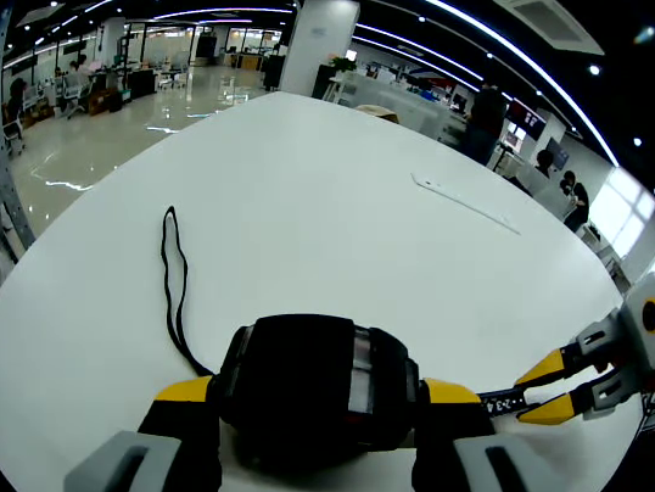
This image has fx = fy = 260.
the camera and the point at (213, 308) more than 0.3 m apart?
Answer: No
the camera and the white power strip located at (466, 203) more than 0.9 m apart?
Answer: No
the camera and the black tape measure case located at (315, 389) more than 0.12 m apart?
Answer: No
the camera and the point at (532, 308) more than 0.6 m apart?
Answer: No
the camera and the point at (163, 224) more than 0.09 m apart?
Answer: Yes
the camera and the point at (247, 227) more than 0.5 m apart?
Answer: No
